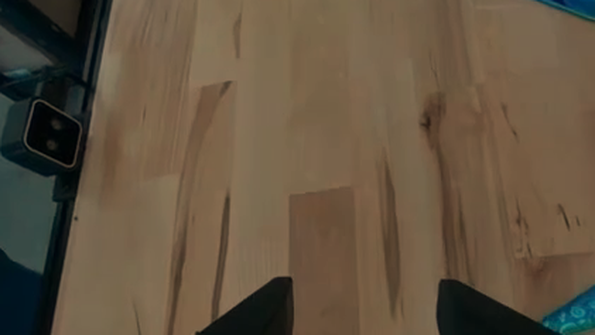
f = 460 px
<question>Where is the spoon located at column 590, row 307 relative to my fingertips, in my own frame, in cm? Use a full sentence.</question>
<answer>Reaching the spoon located at column 590, row 307 means the fingers travel 12.0 cm to the right, 6.4 cm down and 10.0 cm forward.</answer>
